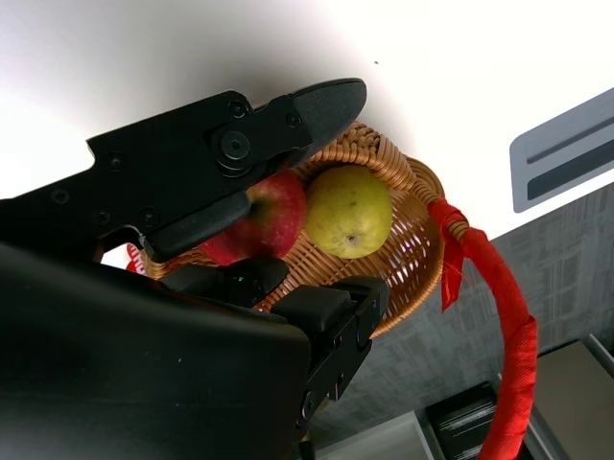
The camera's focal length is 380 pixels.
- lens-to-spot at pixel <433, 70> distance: 250 millimeters
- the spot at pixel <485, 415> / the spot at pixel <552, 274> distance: 1481 millimeters
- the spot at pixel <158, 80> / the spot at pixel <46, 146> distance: 79 millimeters
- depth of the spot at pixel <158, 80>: 213 millimeters
